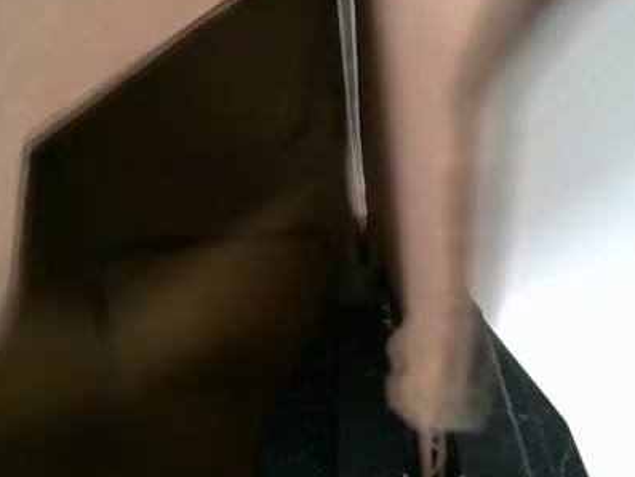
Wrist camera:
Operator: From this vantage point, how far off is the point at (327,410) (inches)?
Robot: Depth: 2.7 inches.
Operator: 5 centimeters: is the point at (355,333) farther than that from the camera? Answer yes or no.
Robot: yes
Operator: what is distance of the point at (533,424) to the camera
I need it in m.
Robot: 0.066 meters from the camera.
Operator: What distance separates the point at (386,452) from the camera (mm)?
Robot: Around 63 millimeters.
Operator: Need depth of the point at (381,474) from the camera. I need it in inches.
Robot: The camera is 2.4 inches from the point at (381,474).
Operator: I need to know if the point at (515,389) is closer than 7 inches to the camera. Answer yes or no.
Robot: yes
